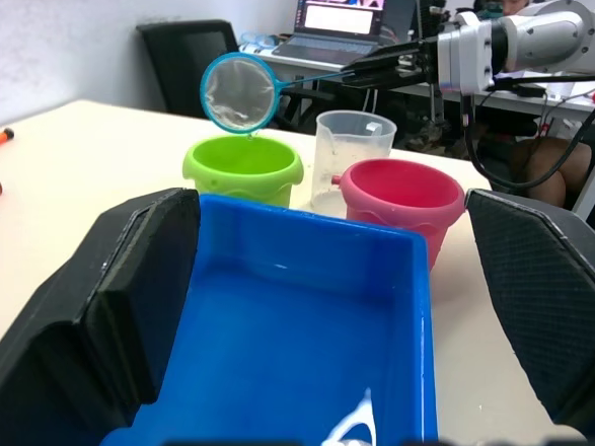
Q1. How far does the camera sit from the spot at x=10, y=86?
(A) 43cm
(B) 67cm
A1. B

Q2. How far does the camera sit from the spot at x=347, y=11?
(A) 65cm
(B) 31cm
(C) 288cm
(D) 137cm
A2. D

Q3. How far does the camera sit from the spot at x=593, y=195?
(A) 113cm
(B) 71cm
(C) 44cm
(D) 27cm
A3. A

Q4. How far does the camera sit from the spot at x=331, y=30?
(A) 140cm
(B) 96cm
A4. A

